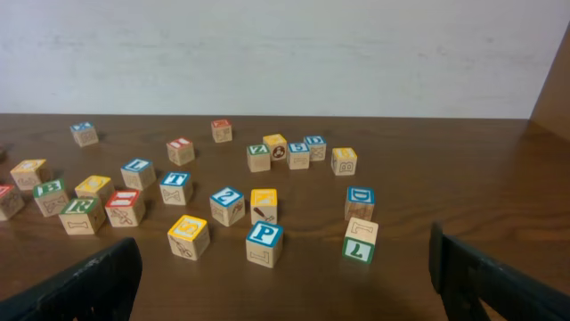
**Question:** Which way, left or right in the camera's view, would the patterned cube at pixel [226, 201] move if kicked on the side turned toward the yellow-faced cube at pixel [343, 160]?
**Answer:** Left

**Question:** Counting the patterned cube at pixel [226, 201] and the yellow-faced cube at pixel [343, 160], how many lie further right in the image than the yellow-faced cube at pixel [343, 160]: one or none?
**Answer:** None

